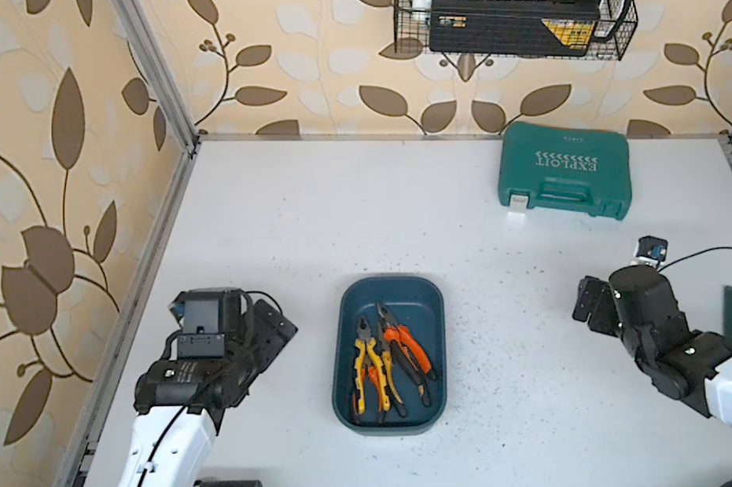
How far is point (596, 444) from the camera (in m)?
0.842
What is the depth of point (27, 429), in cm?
79.2
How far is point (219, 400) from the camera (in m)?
0.563
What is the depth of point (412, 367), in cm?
87.6
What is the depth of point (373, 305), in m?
0.969
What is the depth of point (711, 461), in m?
0.824
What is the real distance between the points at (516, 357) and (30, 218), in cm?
74.1
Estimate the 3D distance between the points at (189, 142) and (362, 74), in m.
0.424
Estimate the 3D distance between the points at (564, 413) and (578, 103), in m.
0.623
